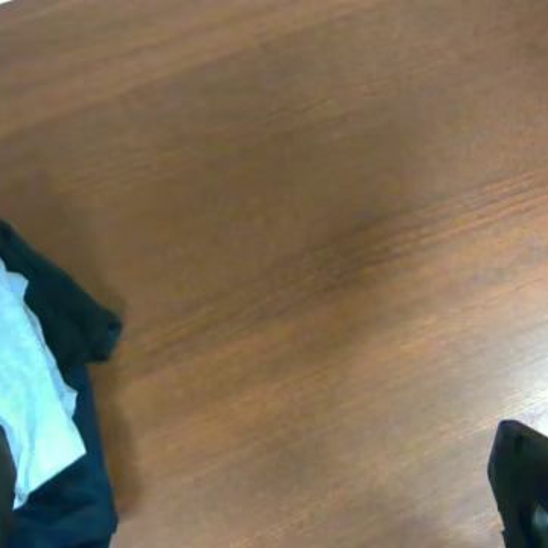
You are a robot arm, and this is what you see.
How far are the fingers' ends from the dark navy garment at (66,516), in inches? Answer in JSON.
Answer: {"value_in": 13.4}
